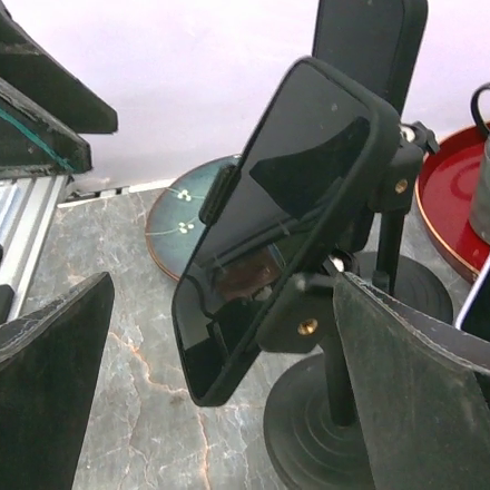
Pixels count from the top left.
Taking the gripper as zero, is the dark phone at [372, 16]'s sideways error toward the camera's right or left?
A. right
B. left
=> A
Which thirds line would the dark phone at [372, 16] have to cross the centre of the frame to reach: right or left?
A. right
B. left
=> B
